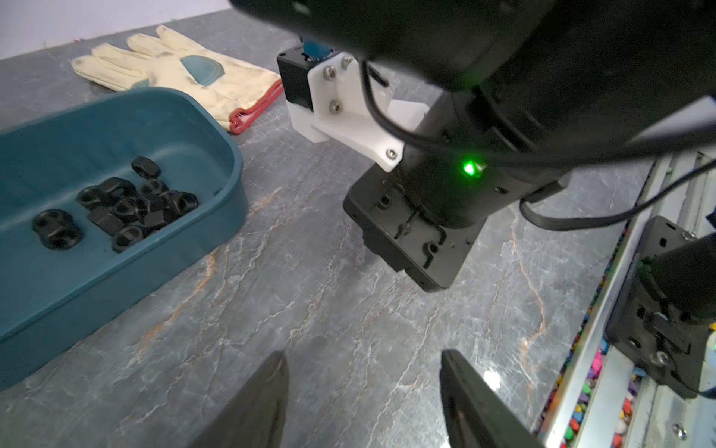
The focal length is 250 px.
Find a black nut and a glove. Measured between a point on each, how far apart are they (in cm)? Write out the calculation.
Black nut: pixel (145, 167), depth ≈ 25.0 cm
Glove: pixel (235, 87), depth ≈ 34.5 cm
Offset in the image plane ≈ 12.8 cm
Depth offset = 34.5 - 25.0 = 9.5 cm
Distance = √(offset in the image plane² + depth offset²) = √(12.8² + 9.5²) = 15.9 cm
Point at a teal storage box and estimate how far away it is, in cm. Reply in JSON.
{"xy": [65, 291], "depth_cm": 14.4}
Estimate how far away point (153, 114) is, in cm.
24.8
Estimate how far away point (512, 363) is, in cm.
21.2
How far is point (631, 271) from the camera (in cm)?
26.5
